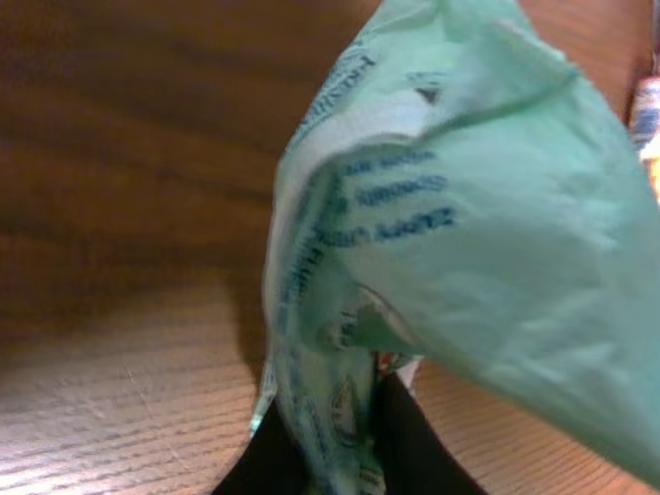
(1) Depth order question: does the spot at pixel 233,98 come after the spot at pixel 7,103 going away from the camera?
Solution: yes
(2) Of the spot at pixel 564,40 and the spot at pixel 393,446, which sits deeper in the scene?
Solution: the spot at pixel 564,40
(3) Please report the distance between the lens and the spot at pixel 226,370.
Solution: approx. 13cm
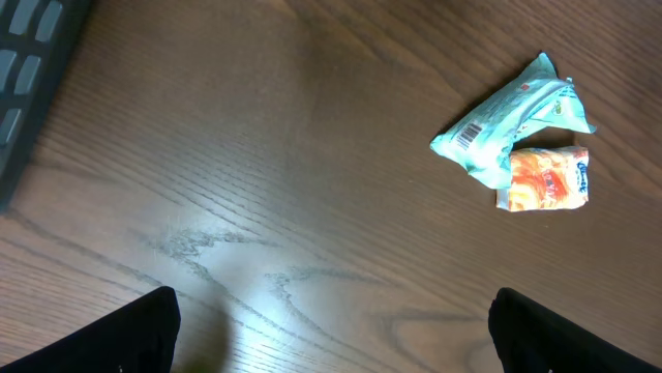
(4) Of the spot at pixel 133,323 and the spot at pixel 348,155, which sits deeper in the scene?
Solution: the spot at pixel 348,155
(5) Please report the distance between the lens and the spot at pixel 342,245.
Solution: approx. 31cm
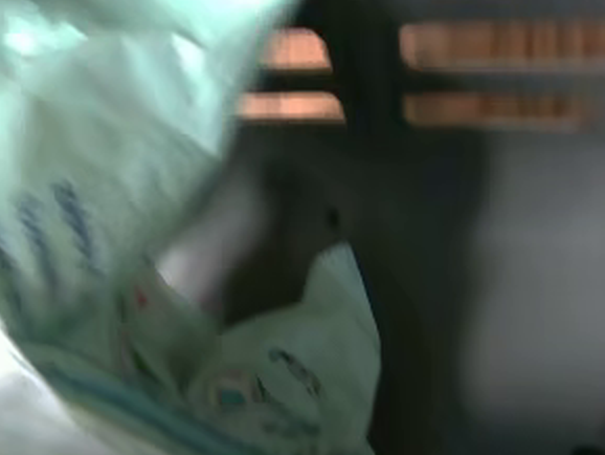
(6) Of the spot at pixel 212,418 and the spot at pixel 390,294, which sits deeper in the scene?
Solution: the spot at pixel 390,294
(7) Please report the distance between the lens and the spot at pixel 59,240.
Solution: approx. 5cm
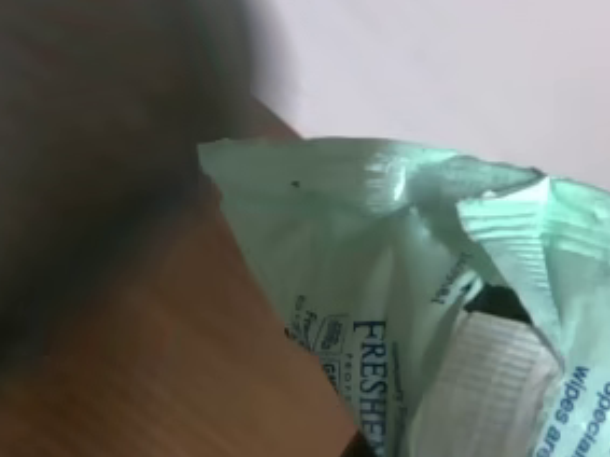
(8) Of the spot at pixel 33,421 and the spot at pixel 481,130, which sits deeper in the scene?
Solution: the spot at pixel 481,130
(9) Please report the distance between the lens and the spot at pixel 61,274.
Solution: approx. 49cm
